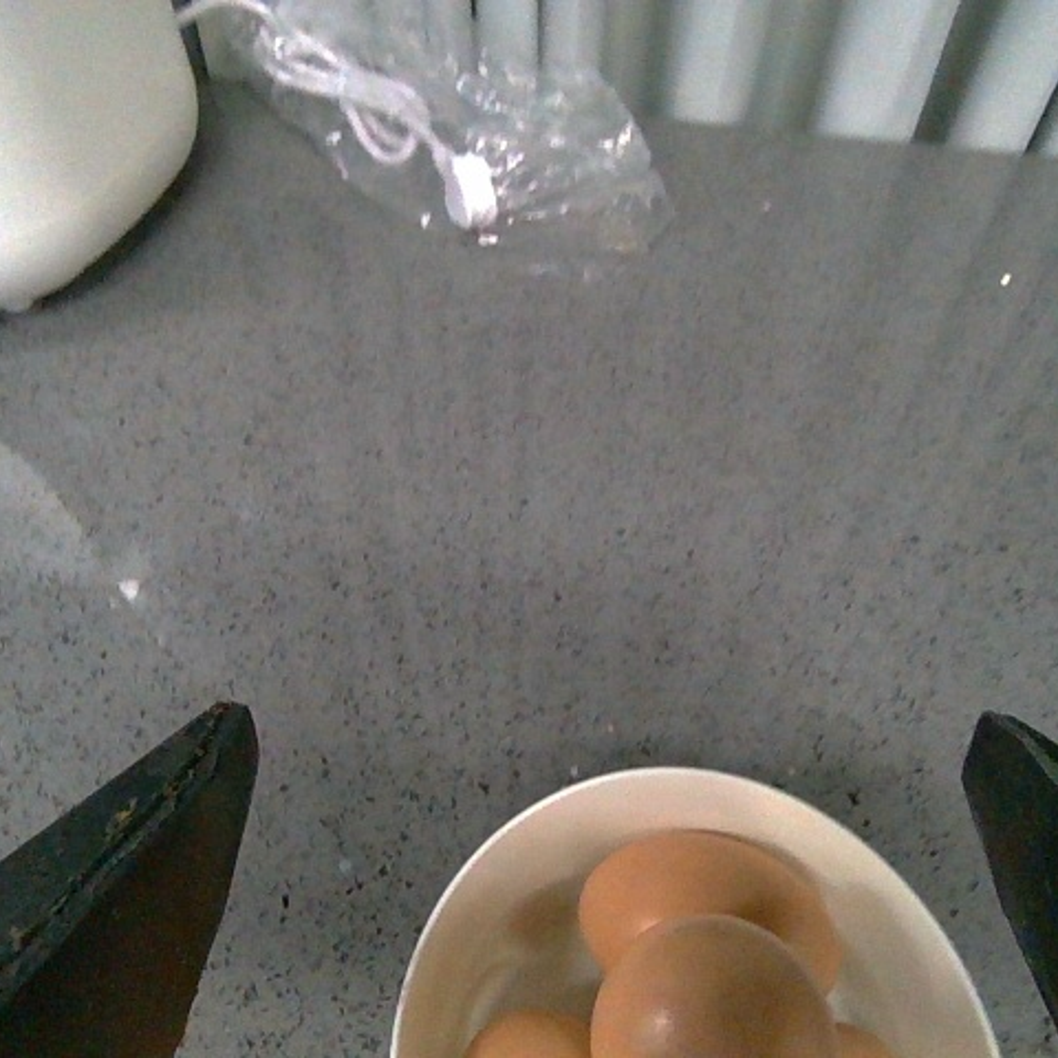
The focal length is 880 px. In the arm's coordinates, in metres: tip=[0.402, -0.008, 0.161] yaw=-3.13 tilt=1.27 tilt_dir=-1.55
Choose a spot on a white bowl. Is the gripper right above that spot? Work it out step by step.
White bowl: at (503, 948)
Spot straight below the gripper: (574, 1009)
Error right in the picture ≈ -0.015 m
Error up in the picture ≈ 0.014 m
Picture right, in the arm's axes = (cos(yaw), sin(yaw)) = (cos(-3.13), sin(-3.13)) = (-1.000, -0.012)
Picture up, in the arm's axes = (-sin(yaw), cos(yaw)) = (0.012, -1.000)
Move = error right × picture right + error up × picture up = -0.015 × (-1.000, -0.012) + 0.014 × (0.012, -1.000) = (0.015, -0.014) m
Target = tip + move = (0.402, -0.008) + (0.015, -0.014) = (0.417, -0.022) m
Distance to move = √(0.015² + (-0.014)²) = 0.021 m
Lined up (within 0.02 m)? 0.021 ≥ 0.02, so no
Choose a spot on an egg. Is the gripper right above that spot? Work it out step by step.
Egg: at (664, 876)
Spot straight below the gripper: (574, 1009)
Error right in the picture ≈ 0.020 m
Error up in the picture ≈ 0.025 m
Picture right, in the arm's axes = (cos(yaw), sin(yaw)) = (cos(-3.13), sin(-3.13)) = (-1.000, -0.012)
Picture up, in the arm's axes = (-sin(yaw), cos(yaw)) = (0.012, -1.000)
Move = error right × picture right + error up × picture up = 0.020 × (-1.000, -0.012) + 0.025 × (0.012, -1.000) = (-0.020, -0.025) m
Target = tip + move = (0.402, -0.008) + (-0.020, -0.025) = (0.382, -0.033) m
Distance to move = √((-0.020)² + (-0.025)²) = 0.032 m
Lined up (within 0.02 m)? 0.032 ≥ 0.02, so no
